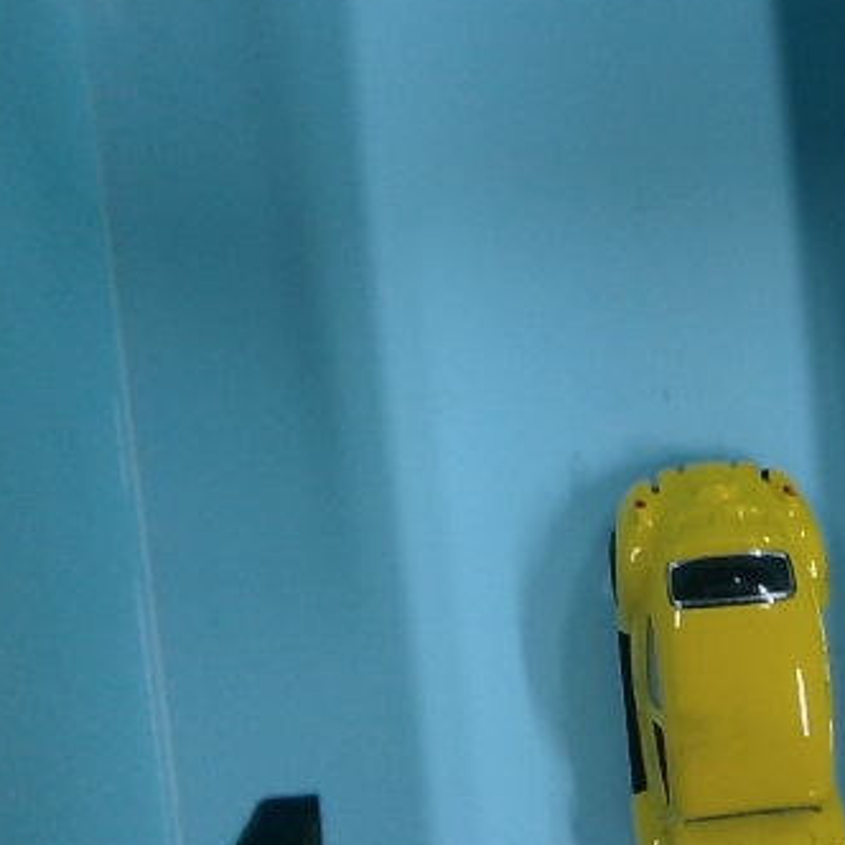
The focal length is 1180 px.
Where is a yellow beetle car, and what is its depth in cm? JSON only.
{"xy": [719, 579], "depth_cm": 23.6}
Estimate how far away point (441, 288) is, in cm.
26.8
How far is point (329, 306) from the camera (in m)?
0.267
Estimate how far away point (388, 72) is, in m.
0.264
